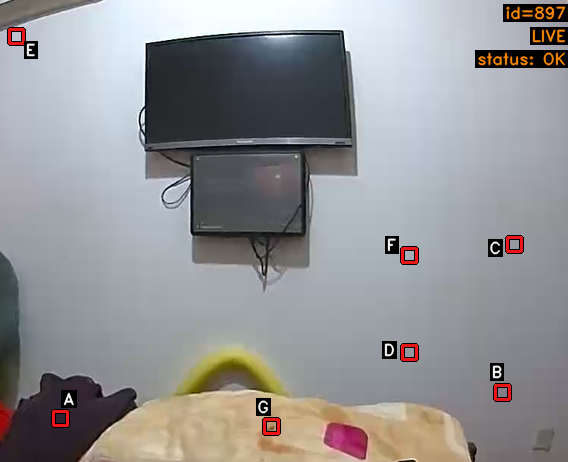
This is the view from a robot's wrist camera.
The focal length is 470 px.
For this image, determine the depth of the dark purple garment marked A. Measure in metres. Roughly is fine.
0.8m

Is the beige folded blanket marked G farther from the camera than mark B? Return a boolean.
False

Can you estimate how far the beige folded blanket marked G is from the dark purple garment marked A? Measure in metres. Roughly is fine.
0.4m

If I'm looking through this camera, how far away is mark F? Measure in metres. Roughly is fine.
1.6m

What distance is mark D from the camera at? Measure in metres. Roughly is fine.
1.6m

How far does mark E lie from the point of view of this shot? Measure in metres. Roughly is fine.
1.8m

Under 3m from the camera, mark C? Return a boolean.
True

